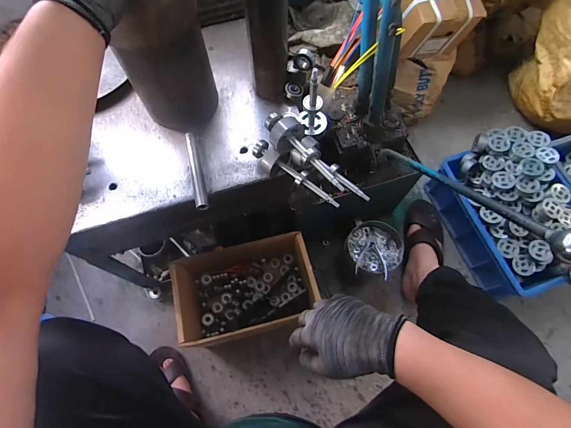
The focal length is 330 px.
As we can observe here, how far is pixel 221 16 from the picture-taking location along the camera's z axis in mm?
798

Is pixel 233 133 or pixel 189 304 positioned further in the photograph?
pixel 189 304

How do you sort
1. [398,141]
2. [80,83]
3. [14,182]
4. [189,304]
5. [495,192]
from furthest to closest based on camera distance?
[495,192] → [189,304] → [398,141] → [80,83] → [14,182]

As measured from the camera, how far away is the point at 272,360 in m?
0.854

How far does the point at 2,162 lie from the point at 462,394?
0.440m

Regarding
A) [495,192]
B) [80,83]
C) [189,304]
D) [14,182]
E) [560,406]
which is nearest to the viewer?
[14,182]

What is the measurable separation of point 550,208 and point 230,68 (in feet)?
2.697

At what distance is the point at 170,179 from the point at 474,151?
812 millimetres

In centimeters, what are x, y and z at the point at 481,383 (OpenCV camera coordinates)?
(19.9, 17.2, 33.1)

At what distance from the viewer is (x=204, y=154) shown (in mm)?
568

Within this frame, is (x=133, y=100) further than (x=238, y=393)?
No

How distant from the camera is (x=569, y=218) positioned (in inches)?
32.82

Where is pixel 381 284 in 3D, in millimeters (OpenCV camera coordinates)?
(278, 205, 945)

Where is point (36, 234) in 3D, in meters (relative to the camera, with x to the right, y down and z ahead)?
(-0.182, 0.015, 0.238)

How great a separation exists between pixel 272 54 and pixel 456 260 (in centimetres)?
80.2

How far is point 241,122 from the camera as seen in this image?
0.595 metres

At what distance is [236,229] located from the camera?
0.844 meters

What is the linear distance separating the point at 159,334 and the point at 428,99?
1.087 m

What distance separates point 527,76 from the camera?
3.601 ft

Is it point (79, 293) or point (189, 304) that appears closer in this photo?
point (189, 304)

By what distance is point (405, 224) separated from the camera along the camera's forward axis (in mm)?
996

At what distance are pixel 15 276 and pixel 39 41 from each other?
7.12 inches

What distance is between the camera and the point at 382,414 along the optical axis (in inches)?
19.05
